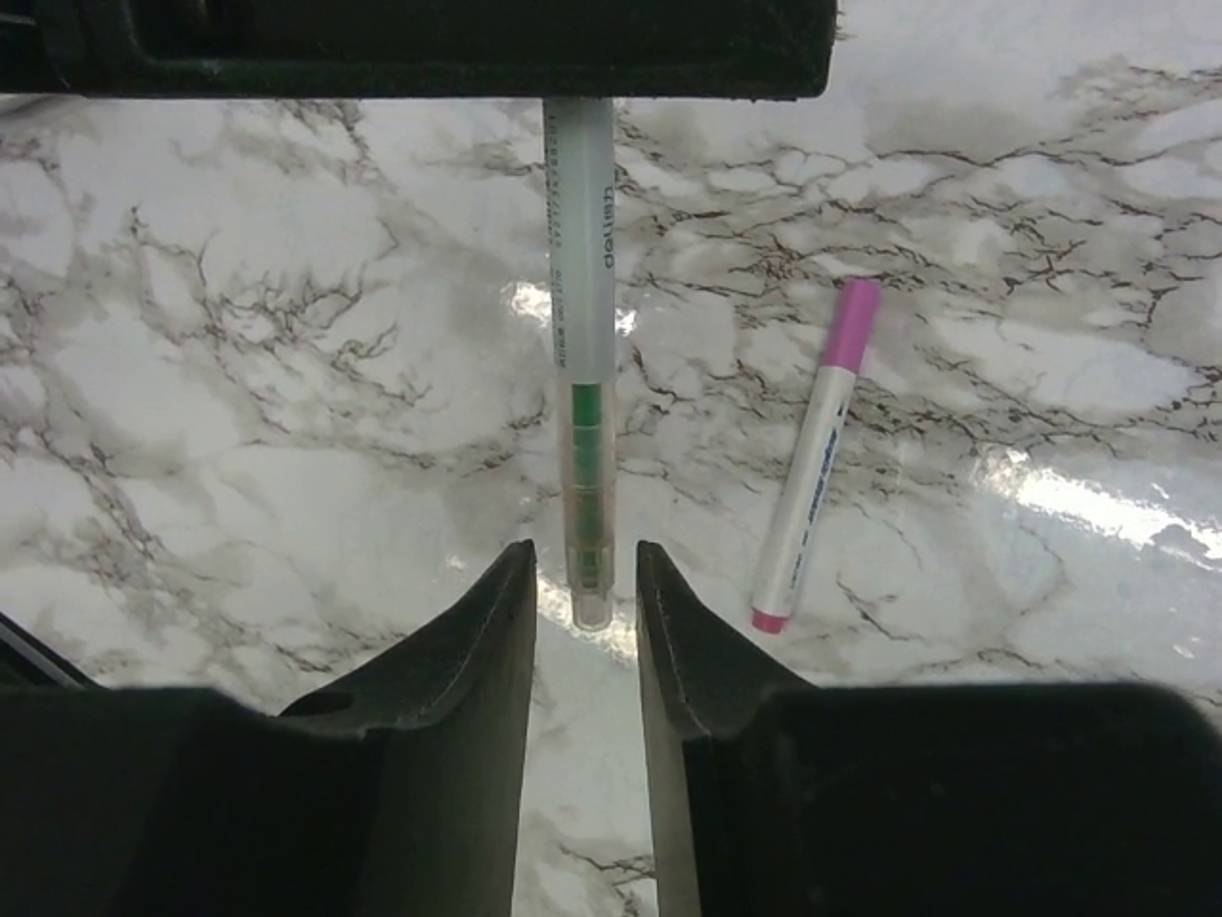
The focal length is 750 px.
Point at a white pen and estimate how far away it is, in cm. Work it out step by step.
Pixel: (783, 562)
Opposite edges: (763, 631), (860, 280)
Span in pixels = √((860 - 763)² + (631 - 280)²) = 364 px
Physical span ≈ 12.4 cm
Depth = focal length × physical span / span in pixels = 750 × 12.4 / 364 = 25.5 cm
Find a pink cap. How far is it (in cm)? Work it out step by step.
Pixel: (860, 297)
Opposite edges: (840, 365), (865, 281)
Span in pixels = √((865 - 840)² + (365 - 281)²) = 88 px
Physical span ≈ 3.0 cm
Depth = focal length × physical span / span in pixels = 750 × 3.0 / 88 = 25.6 cm
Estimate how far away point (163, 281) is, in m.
0.36
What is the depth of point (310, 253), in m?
0.34
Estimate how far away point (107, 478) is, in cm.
36.8
